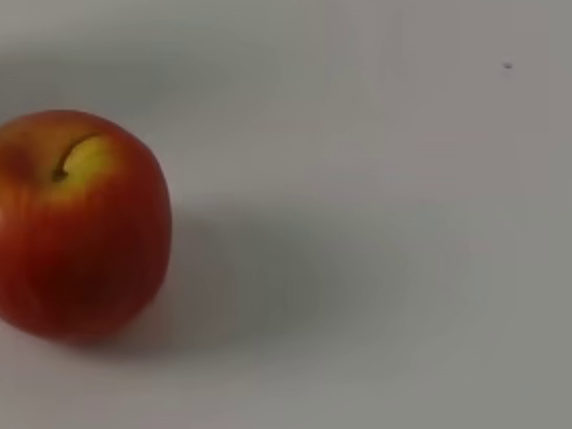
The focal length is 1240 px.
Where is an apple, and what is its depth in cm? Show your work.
Position in the image: (61, 199)
Opposite edges: (62, 110), (62, 338)
Size in the image = 338 - 110 = 228 px
Actual size: about 8.0 cm
Distance from the camera = focal length * actual size / size in the image = 1240 * 8.0 / 228 = 43.5 cm
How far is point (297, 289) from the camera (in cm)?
47.3
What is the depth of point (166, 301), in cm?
47.0
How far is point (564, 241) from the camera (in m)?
0.49
